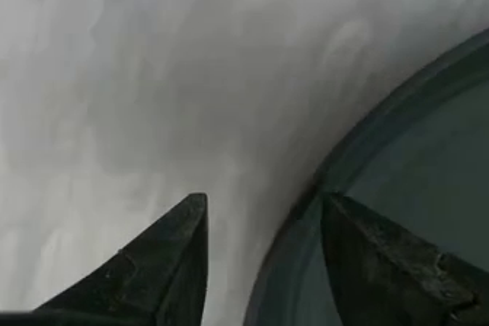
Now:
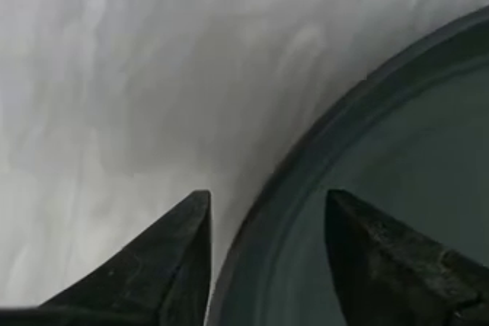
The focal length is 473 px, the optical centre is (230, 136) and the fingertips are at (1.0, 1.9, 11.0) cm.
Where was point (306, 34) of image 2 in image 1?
[349, 29]
